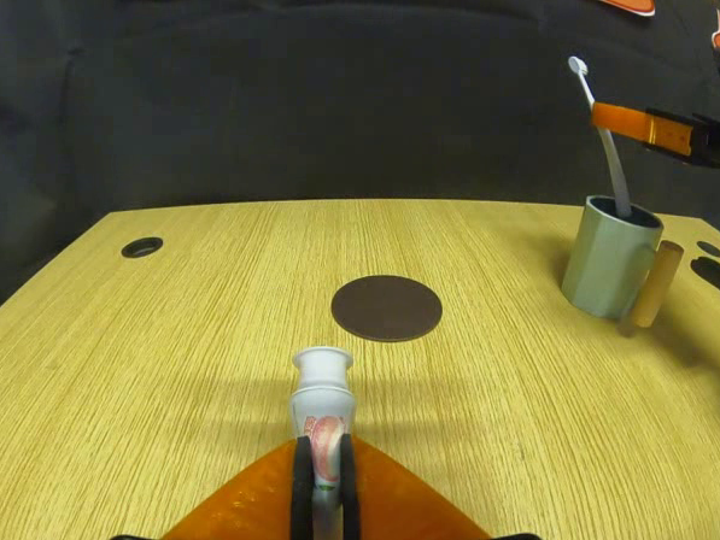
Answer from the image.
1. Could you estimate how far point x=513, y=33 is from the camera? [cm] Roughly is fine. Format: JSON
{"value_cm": 40}
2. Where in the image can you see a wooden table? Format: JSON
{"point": [95, 388]}
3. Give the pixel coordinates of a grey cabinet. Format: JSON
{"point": null}
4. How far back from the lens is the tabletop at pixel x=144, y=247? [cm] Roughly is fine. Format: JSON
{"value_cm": 46}
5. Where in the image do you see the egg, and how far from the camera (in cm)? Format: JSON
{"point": null, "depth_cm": null}
